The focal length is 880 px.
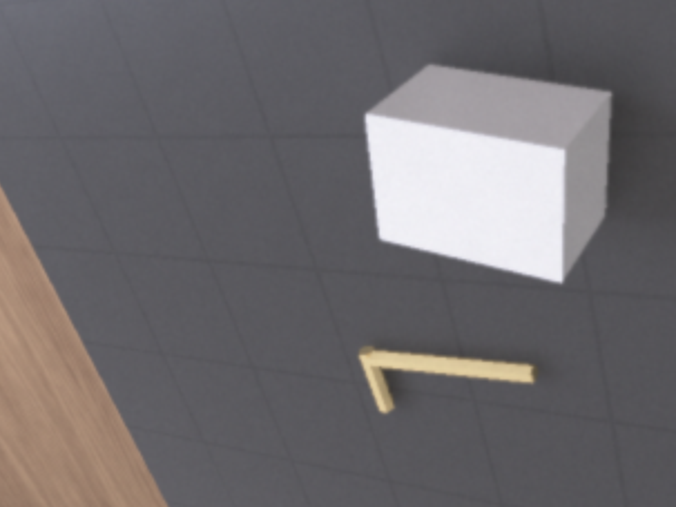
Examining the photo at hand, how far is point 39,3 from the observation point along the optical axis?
0.792ft

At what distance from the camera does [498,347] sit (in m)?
0.216

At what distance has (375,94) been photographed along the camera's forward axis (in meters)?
0.196

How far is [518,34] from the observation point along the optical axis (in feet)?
0.551

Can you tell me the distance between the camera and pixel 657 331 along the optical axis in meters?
0.187

